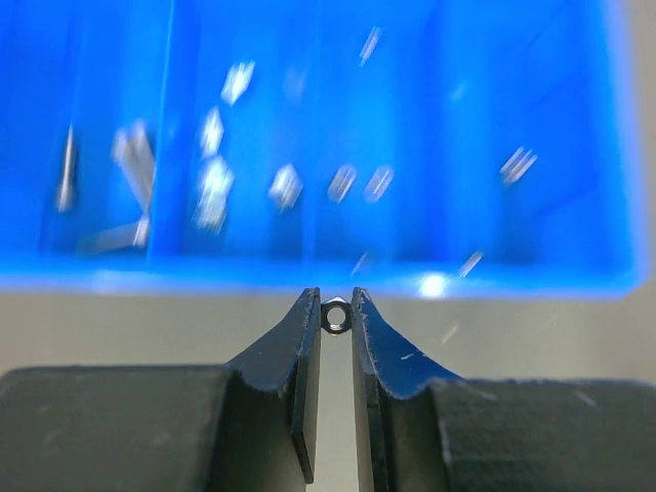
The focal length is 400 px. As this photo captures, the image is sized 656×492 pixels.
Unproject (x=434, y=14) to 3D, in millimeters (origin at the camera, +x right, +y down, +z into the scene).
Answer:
(64, -148, 253)

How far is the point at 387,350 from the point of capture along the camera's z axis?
8.8 centimetres

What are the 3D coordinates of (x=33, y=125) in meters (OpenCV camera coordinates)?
(-0.182, -0.074, 0.240)

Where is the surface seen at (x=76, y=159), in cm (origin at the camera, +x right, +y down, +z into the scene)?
(-17.2, -5.8, 26.5)

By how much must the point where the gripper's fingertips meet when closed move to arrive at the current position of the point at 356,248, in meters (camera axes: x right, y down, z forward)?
(0.015, -0.018, 0.124)

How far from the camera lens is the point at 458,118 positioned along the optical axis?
0.975 ft

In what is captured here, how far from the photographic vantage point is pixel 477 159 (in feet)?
0.962

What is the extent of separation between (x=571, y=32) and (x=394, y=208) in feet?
0.496

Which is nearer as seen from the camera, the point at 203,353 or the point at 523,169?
the point at 203,353

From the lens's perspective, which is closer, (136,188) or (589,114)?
(589,114)

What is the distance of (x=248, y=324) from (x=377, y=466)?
0.207 m

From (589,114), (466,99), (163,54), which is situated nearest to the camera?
(589,114)

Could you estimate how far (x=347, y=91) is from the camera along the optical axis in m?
0.291

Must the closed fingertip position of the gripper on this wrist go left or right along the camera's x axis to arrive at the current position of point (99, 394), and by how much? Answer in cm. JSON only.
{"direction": "left", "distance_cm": 2.0}

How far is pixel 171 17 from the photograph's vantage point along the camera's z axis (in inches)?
9.44

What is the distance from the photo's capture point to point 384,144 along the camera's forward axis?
288mm

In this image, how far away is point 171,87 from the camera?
244 mm

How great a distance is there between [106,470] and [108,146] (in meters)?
0.287

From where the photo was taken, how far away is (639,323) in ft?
0.950

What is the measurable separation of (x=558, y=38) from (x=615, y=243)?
0.139m

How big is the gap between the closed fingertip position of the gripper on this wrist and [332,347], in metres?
0.127

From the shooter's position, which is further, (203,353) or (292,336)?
(203,353)

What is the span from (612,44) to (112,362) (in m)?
0.352

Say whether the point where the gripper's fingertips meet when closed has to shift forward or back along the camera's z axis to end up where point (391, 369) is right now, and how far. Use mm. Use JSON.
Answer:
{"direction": "back", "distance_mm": 74}

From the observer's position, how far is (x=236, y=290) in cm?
26.6

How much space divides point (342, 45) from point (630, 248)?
219 millimetres

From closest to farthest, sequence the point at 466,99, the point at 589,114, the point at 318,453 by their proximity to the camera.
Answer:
the point at 589,114
the point at 318,453
the point at 466,99
